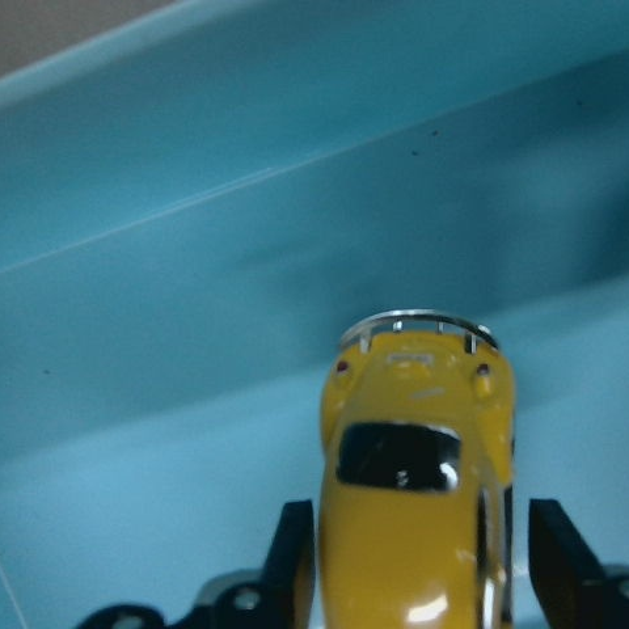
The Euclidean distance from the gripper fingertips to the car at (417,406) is 45 mm.
